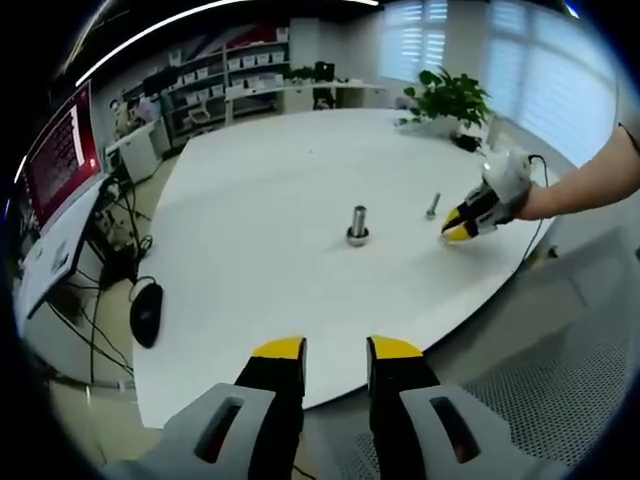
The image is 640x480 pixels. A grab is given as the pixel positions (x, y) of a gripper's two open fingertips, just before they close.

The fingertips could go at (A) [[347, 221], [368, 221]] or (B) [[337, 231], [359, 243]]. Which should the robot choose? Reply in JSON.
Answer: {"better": "A", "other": "misses"}

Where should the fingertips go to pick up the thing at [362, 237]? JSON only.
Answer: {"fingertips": [[341, 219], [376, 228]]}

